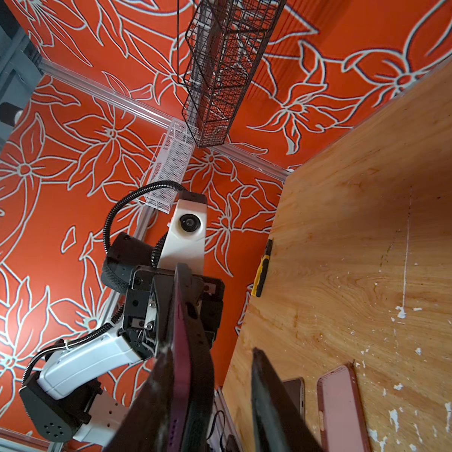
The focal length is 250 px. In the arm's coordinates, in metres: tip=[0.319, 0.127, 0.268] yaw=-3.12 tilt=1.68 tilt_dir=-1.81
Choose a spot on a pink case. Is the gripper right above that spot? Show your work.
Pink case: pixel (338, 411)
Spot straight below the gripper: right of the picture
Gap right in the picture: about -0.152 m
Gap up in the picture: about 0.208 m
Picture right, in the arm's axes = (cos(yaw), sin(yaw)) = (cos(-3.12), sin(-3.12)) = (-1.000, -0.022)
Picture up, in the arm's axes = (-sin(yaw), cos(yaw)) = (0.022, -1.000)
Move = gap right * picture right + gap up * picture up = -0.152 * (-1.000, -0.022) + 0.208 * (0.022, -1.000) = (0.157, -0.205) m
Target = tip + move = (0.319, 0.127) + (0.157, -0.205) = (0.476, -0.078) m
Distance to move = sqrt(0.157^2 + (-0.205)^2) = 0.258 m
Lined up (within 0.02 m)? 0.258 >= 0.02, so no
